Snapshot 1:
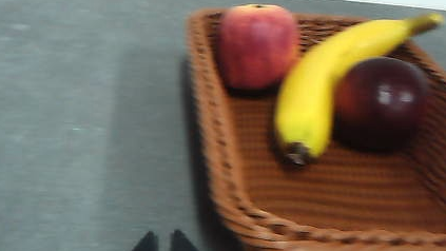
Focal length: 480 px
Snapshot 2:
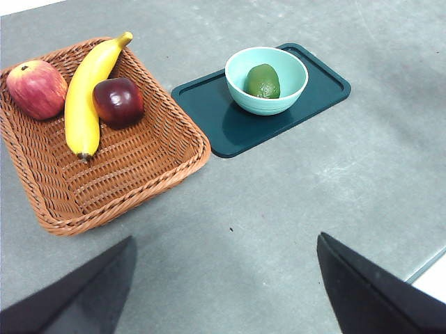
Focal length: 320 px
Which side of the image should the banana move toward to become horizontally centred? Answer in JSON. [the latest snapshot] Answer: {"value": "right"}
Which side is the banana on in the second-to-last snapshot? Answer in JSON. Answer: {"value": "right"}
